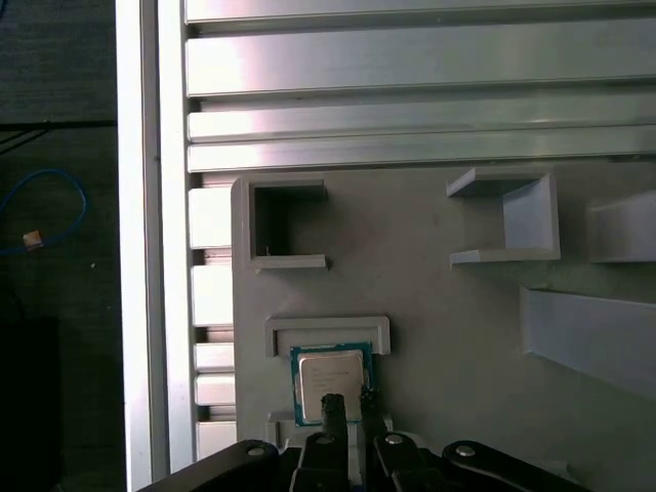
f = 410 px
viewer distance to the raised grey lip at (328,323) (millimetres): 191
viewer distance to point (168,235) (millimetres): 211
viewer distance to the cpu at (328,370) (millimetres): 186
viewer distance to point (353,312) (millimetres): 201
viewer distance to point (288,145) (millimetres): 211
viewer distance to point (240,444) (millimetres): 104
point (529,158) depth value (millimetres): 208
viewer distance to point (180,357) (millimetres): 209
